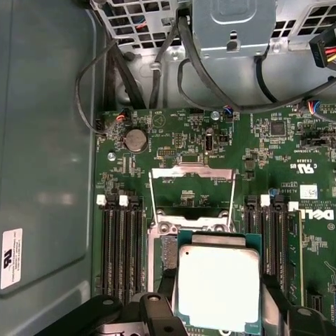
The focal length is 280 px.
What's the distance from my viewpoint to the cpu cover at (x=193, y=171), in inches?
10 inches

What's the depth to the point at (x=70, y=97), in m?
0.21 metres

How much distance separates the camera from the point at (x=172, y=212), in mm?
244 millimetres

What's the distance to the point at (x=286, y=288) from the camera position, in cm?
23 centimetres

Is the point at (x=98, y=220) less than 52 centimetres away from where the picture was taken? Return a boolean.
true

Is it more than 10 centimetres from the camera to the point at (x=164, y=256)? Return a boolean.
true

